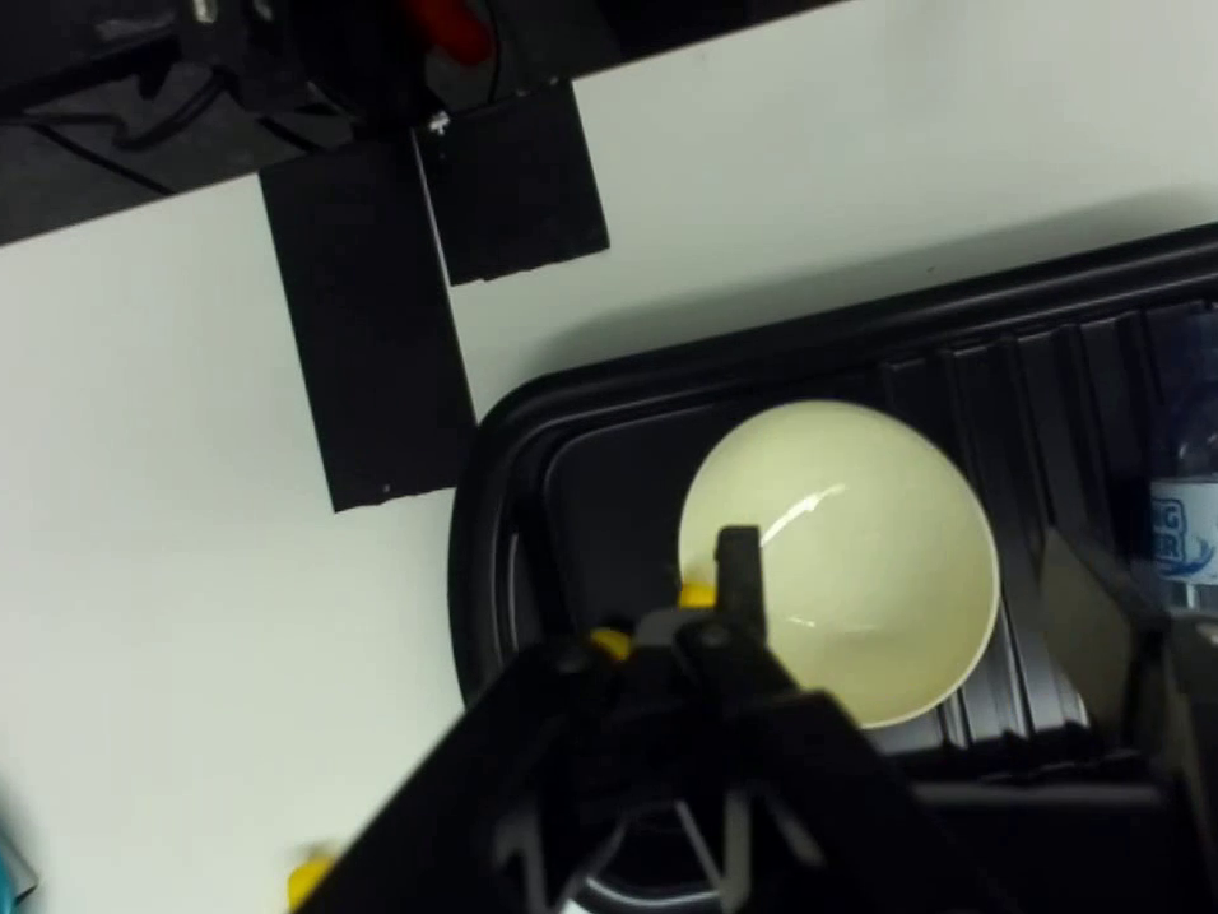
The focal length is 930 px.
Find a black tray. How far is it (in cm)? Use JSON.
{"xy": [1008, 361], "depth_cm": 25.5}
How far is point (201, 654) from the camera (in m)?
0.291
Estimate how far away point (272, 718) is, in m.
0.289
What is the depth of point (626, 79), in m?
0.268
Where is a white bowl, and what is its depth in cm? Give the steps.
Position in the image: (821, 473)
Edge pixels: (724, 438), (976, 661)
Size in the image = √((976 − 724)² + (661 − 438)²) = 337 px
Real size ≈ 8.5 cm
Depth = focal length × real size ÷ size in the image = 930 × 8.5 ÷ 337 = 23.5 cm
